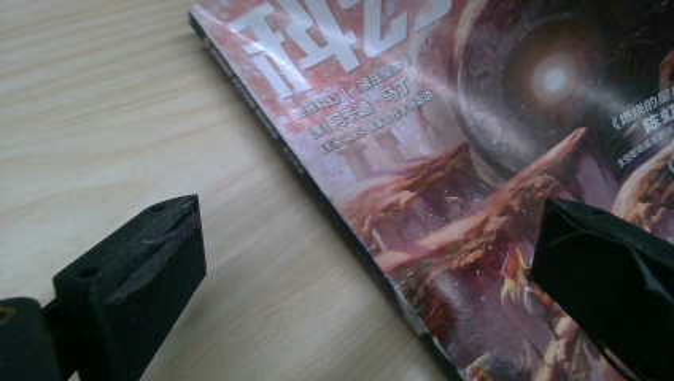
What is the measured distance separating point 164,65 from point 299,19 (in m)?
0.064

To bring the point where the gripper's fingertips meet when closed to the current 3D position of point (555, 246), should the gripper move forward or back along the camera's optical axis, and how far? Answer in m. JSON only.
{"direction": "back", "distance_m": 0.036}

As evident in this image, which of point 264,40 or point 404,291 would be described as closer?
point 404,291

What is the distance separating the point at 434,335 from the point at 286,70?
11.7 cm

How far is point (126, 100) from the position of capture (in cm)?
12.7

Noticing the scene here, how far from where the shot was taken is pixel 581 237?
71 mm

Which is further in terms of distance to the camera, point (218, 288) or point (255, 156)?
point (255, 156)

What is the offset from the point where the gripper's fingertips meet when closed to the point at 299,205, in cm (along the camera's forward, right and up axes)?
(1.1, -2.3, 0.1)

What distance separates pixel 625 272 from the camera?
6.2 cm

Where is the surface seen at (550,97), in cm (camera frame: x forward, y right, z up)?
(16.7, 10.5, 4.5)

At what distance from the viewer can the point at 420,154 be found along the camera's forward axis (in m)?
0.141

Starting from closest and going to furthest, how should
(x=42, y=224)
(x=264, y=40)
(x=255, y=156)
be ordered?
1. (x=42, y=224)
2. (x=255, y=156)
3. (x=264, y=40)

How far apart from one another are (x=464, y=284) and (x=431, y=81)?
97 mm

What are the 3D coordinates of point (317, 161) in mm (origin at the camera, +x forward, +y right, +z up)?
(128, -7, 11)

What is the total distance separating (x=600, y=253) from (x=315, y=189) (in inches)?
3.27

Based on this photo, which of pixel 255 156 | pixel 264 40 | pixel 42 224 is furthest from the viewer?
pixel 264 40

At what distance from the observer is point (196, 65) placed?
0.145m

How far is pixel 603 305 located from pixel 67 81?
0.568 ft

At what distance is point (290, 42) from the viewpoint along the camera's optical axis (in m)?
0.155

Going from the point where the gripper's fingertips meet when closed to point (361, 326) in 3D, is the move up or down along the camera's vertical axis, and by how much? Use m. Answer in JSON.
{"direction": "down", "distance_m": 0.036}

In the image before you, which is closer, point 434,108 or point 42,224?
point 42,224

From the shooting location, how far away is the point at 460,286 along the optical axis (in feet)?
0.378

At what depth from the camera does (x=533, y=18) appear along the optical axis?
160 mm

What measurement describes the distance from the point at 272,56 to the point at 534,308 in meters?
0.142

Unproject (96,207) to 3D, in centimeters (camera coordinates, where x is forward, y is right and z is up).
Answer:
(10.5, -7.4, -0.5)

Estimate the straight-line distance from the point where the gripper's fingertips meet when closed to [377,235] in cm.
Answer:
1.1

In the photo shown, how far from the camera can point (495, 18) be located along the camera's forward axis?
16.2 cm
